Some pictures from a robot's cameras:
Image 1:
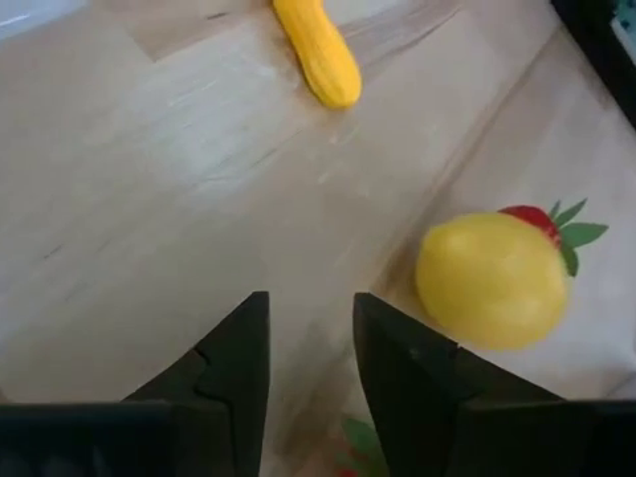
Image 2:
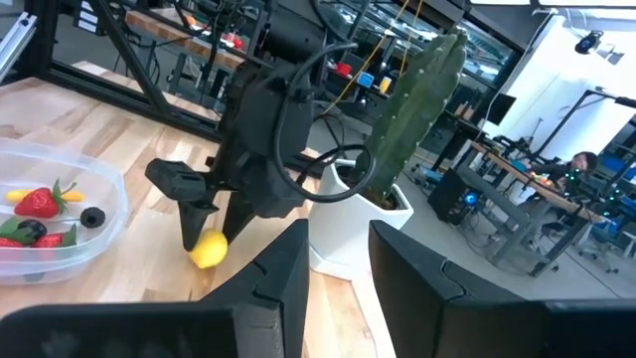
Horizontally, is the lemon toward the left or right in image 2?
left
